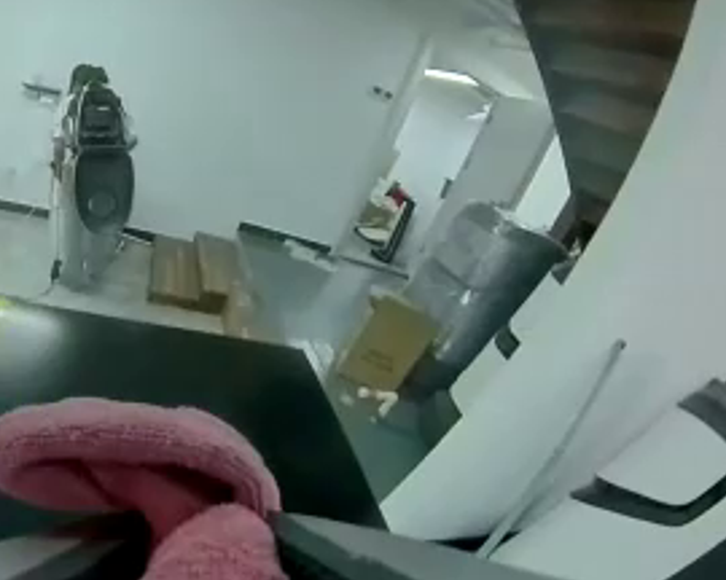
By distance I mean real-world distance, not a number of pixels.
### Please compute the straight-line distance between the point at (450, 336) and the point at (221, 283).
1.57 meters.

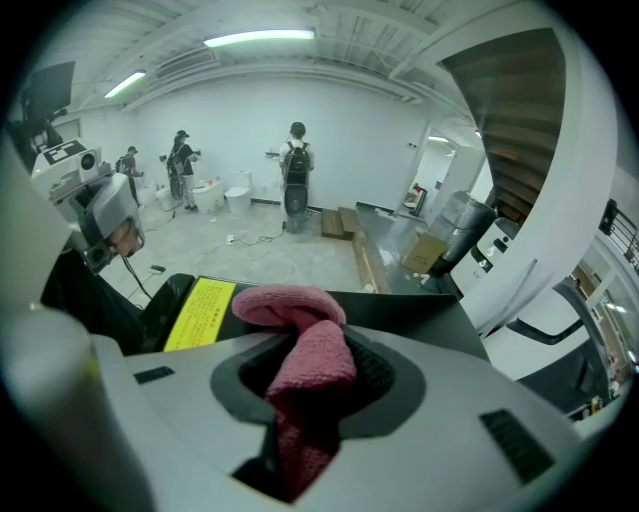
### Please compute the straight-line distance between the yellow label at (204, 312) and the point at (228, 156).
3.57 meters.

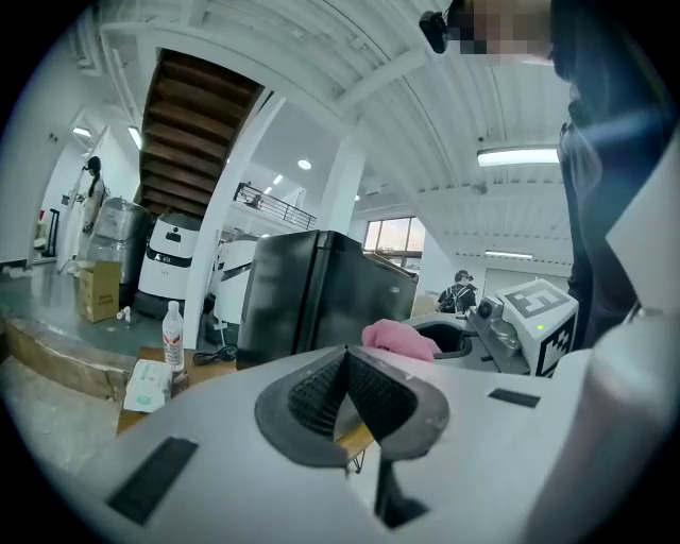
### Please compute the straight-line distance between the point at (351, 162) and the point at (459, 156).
1.45 meters.

